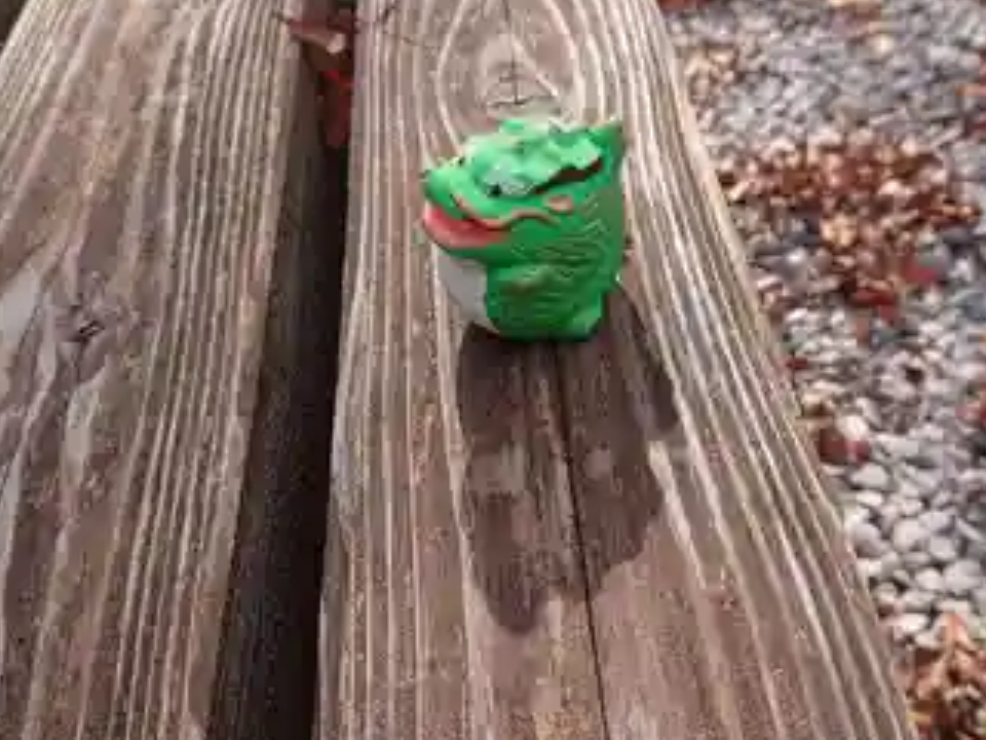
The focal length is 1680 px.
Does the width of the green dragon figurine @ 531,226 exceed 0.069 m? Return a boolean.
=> false
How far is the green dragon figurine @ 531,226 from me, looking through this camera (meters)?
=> 0.398
